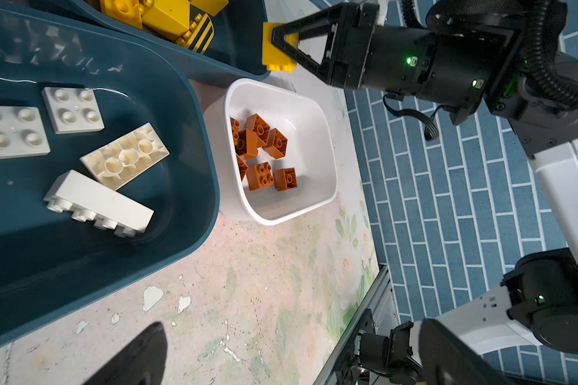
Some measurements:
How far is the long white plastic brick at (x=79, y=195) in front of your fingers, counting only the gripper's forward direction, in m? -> 0.10 m.
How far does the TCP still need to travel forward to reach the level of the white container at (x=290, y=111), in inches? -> 15 in.
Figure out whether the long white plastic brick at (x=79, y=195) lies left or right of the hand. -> Left.
